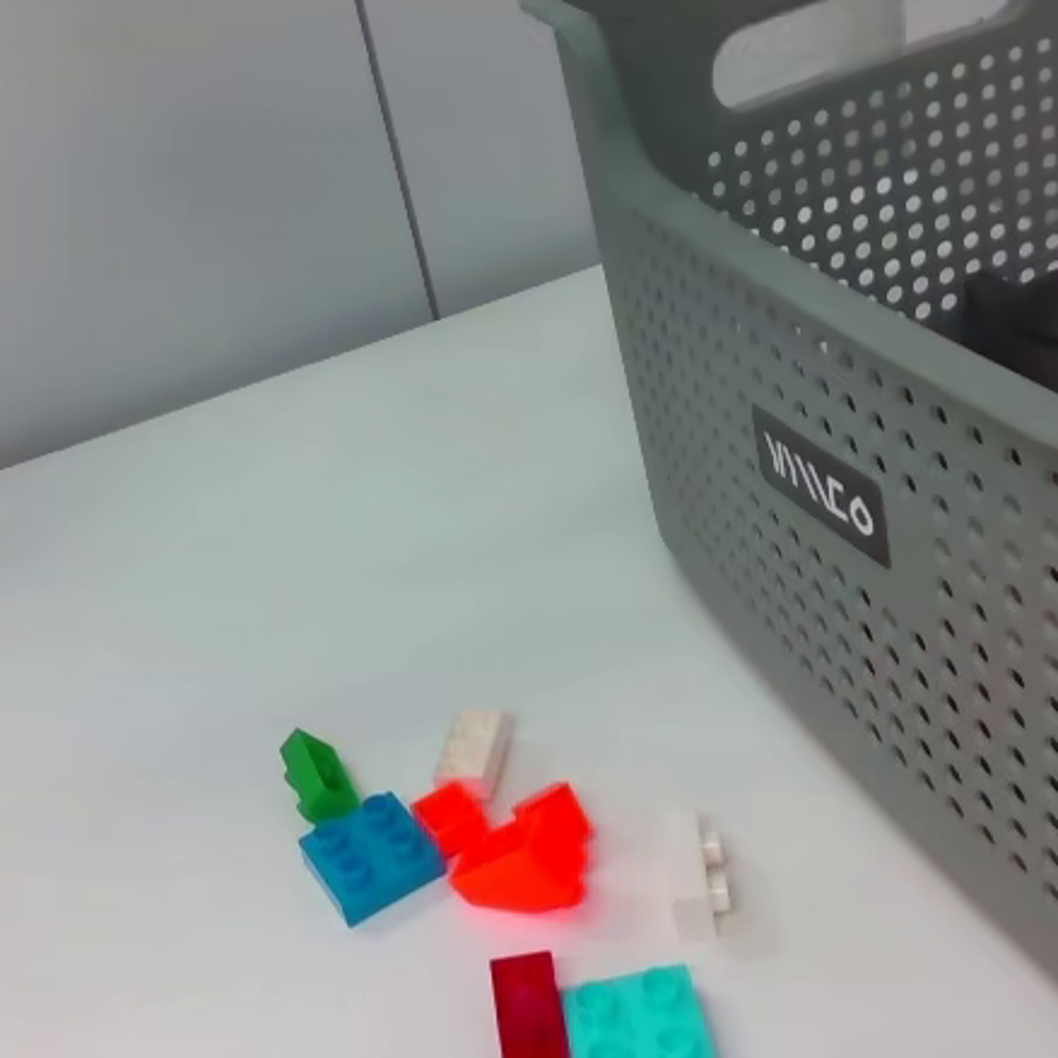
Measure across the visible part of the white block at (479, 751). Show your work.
Real size: about 1.8 cm
Edge pixels: (446, 740), (503, 759)
Size in pixels = sqrt((503 - 446)^2 + (759 - 740)^2) = 60 px
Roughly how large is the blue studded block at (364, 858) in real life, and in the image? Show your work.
Real size: about 3.1 cm
Edge pixels: (322, 883), (420, 826)
Size in pixels = sqrt((420 - 322)^2 + (883 - 826)^2) = 113 px
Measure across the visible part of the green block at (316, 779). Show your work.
Real size: about 3.0 cm
Edge pixels: (294, 734), (336, 818)
Size in pixels = sqrt((336 - 294)^2 + (818 - 734)^2) = 94 px
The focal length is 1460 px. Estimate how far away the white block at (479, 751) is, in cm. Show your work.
Distance = focal length * real size / size in pixels = 1460 * 1.8 / 60 = 43.8 cm
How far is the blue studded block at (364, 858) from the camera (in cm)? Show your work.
Distance = focal length * real size / size in pixels = 1460 * 3.1 / 113 = 40.1 cm
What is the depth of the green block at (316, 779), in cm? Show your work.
Distance = focal length * real size / size in pixels = 1460 * 3.0 / 94 = 46.6 cm
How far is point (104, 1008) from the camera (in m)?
0.402
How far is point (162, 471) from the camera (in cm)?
66.1
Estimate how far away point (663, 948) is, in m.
0.371
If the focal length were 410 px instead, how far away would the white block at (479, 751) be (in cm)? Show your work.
Distance = focal length * real size / size in pixels = 410 * 1.8 / 60 = 12.3 cm
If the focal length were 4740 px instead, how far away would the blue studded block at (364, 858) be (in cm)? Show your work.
Distance = focal length * real size / size in pixels = 4740 * 3.1 / 113 = 130.0 cm
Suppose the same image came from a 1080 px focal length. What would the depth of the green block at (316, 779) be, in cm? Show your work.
Distance = focal length * real size / size in pixels = 1080 * 3.0 / 94 = 34.5 cm
